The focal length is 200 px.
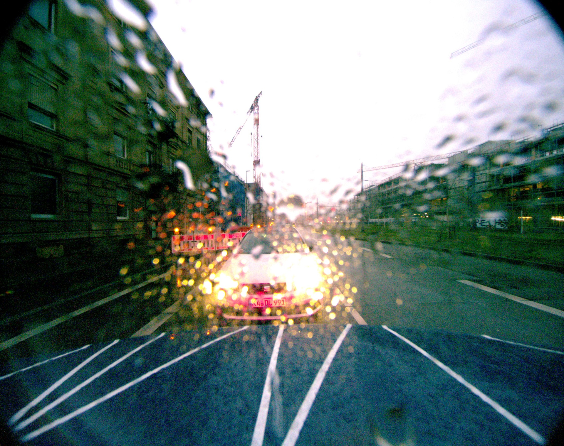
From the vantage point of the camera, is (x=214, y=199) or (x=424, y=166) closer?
(x=214, y=199)

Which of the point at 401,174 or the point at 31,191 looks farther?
the point at 401,174

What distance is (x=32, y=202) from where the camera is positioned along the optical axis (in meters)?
7.65

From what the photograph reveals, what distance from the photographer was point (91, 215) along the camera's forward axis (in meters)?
9.64

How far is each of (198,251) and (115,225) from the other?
193 inches

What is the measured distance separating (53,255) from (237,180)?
26.7m

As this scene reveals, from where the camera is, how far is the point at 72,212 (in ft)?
28.9

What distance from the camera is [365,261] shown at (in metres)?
7.90

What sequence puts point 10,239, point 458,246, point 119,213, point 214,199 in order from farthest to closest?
point 214,199, point 119,213, point 458,246, point 10,239

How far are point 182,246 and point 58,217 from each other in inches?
194

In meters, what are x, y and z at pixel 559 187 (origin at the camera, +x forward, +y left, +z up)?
(32.60, -45.58, 6.18)

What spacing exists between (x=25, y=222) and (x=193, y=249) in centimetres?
576

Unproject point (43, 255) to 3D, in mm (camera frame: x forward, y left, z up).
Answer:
(7741, 9371, -1168)

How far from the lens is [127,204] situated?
12.1m

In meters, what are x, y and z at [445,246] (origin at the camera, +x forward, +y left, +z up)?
(11.19, -9.20, -1.18)

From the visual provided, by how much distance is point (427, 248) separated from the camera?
9652 mm

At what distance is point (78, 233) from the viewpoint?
9.09 m

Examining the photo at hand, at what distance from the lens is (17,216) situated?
276 inches

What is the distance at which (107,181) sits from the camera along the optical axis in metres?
10.5

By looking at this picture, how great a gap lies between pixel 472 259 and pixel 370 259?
3.65 m

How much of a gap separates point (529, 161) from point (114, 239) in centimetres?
6314

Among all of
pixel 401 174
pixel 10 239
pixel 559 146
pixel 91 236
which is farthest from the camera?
pixel 401 174

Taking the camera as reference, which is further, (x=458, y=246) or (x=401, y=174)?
(x=401, y=174)
